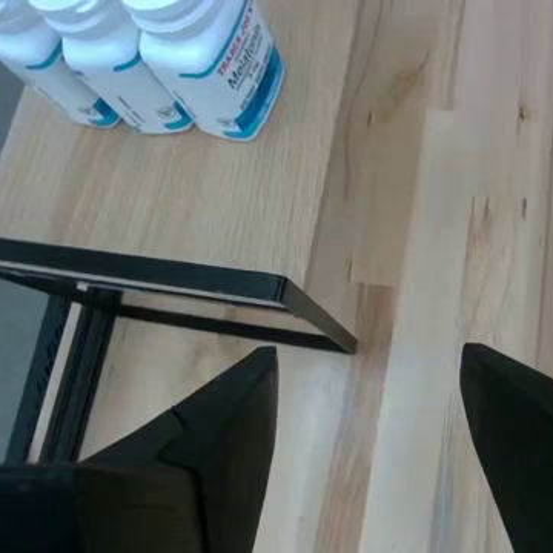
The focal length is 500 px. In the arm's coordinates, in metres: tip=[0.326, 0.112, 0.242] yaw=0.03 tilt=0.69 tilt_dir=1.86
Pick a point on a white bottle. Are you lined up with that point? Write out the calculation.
White bottle: at (211, 54)
Going straight down, the gripper lands at: (416, 419)
Gap right in the picture ≈ -0.064 m
Gap up in the picture ≈ 0.132 m
Picture right, in the arm's axes = (cos(yaw), sin(yaw)) = (cos(0.03), sin(0.03)) = (1.000, 0.030)
Picture up, in the arm's axes = (-sin(yaw), cos(yaw)) = (-0.030, 1.000)
Move = gap right · picture right + gap up · picture up = -0.064 · (1.000, 0.030) + 0.132 · (-0.030, 1.000) = (-0.068, 0.130) m
Goal = tip + move = (0.326, 0.112) + (-0.068, 0.130) = (0.258, 0.242) m
Distance to move = √((-0.068)² + 0.130²) = 0.147 m
Lined up (within 0.02 m)? 0.147 ≥ 0.02, so no
